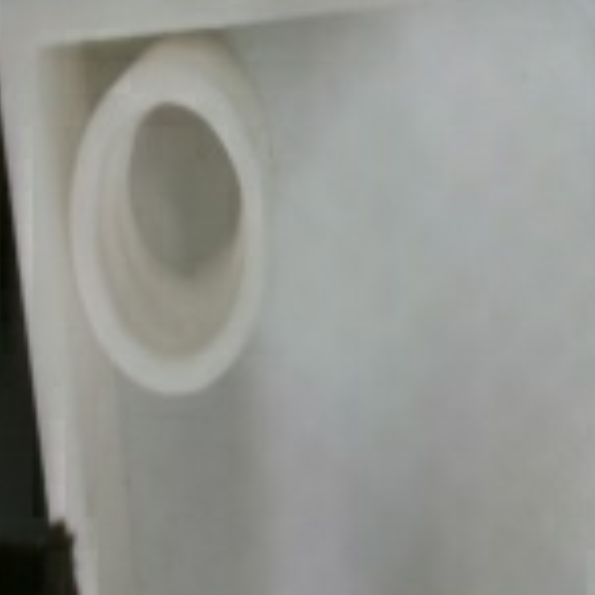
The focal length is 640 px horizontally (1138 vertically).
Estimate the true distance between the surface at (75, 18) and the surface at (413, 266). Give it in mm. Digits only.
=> 72
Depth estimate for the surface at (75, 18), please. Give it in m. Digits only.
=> 0.099
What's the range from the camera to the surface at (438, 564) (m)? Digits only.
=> 0.149
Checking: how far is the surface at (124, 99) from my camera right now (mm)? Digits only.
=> 102
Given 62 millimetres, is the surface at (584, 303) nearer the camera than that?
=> no
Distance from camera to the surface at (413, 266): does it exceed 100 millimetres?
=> yes
